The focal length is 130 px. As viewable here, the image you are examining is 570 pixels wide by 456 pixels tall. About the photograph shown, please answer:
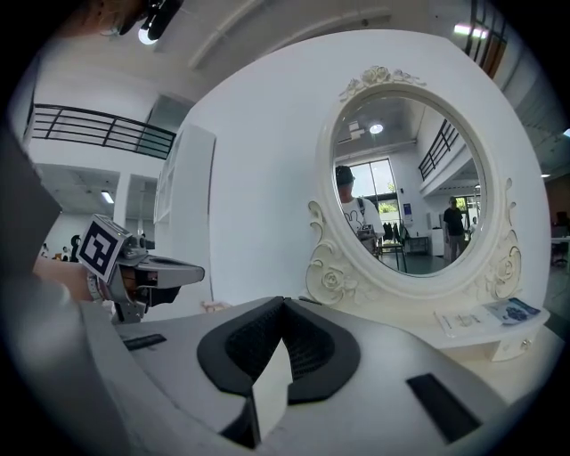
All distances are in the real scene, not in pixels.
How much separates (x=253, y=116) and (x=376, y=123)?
645 millimetres

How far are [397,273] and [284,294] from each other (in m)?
0.38

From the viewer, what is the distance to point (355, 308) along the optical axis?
307 mm

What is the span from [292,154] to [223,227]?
532 millimetres

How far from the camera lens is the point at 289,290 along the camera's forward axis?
1.537 ft

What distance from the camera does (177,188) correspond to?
0.67 m

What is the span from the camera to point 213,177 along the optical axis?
0.83 metres

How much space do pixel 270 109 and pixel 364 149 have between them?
1.760 ft

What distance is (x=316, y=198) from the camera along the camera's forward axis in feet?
1.24

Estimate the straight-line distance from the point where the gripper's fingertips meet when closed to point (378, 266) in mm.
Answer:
287

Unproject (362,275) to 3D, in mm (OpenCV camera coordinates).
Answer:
(196, 122, 305)

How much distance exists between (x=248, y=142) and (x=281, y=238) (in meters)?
0.54

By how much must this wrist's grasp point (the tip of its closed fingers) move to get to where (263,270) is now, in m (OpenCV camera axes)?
(-0.084, 0.125, 0.438)

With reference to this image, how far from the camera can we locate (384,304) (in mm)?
268

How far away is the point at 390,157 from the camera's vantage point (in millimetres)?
299

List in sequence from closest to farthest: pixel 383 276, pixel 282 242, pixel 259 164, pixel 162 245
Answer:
1. pixel 383 276
2. pixel 282 242
3. pixel 259 164
4. pixel 162 245

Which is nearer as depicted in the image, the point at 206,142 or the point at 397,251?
the point at 397,251

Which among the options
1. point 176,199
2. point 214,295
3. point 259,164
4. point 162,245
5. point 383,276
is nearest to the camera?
point 383,276

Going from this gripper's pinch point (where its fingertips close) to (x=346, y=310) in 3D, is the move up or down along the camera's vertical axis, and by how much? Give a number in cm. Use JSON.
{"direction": "down", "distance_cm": 17.6}

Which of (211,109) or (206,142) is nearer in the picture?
(206,142)

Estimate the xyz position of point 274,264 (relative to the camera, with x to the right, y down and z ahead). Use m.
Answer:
(-0.040, 0.145, 0.512)

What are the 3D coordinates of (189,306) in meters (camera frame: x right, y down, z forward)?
(-0.590, 0.489, 0.658)

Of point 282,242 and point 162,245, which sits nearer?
point 282,242

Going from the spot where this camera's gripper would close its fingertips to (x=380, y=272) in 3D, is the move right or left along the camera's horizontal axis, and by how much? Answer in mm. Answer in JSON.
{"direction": "right", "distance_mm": 232}

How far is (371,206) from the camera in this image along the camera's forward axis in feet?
1.07

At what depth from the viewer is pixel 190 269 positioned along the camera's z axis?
6.63 inches

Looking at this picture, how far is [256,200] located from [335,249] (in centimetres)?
38.5
